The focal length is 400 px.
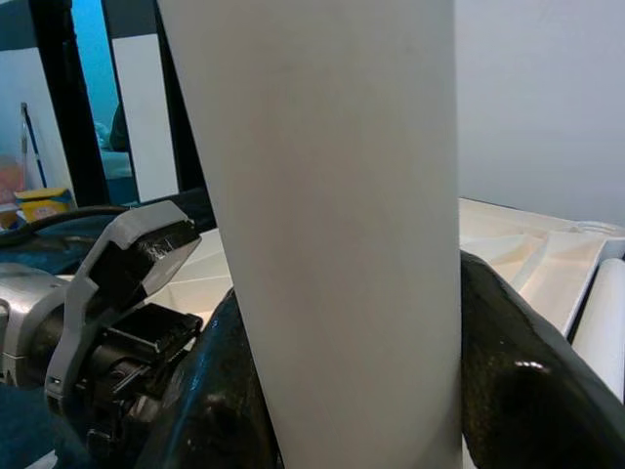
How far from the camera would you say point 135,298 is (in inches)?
6.79

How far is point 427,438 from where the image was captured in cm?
6.2

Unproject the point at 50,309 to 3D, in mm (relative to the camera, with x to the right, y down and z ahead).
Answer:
(-128, 39, 192)

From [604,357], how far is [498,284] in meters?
0.28

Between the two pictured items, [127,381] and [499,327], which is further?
[127,381]

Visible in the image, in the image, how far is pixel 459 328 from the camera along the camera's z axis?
0.06 m

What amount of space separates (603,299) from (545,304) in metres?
0.06

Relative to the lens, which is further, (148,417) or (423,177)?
(148,417)

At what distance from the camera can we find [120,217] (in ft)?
0.51

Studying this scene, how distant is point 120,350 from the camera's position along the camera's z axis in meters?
0.17

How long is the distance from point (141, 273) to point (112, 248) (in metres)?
0.01

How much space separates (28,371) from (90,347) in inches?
2.04

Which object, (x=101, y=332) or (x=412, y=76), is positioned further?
(x=101, y=332)

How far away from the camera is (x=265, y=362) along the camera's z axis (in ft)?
0.20

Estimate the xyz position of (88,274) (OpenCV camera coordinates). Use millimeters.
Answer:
(-89, 18, 157)

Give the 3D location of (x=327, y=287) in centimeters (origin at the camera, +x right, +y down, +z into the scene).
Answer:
(0.2, 0.8, 5.4)

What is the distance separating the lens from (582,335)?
302mm

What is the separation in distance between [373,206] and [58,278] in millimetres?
217

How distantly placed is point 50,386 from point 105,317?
44mm

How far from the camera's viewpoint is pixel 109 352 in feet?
0.56

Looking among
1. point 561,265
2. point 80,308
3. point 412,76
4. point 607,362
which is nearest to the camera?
point 412,76

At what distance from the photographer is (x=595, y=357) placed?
10.74 inches

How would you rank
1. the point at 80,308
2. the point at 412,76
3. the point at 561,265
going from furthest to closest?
the point at 561,265 > the point at 80,308 > the point at 412,76
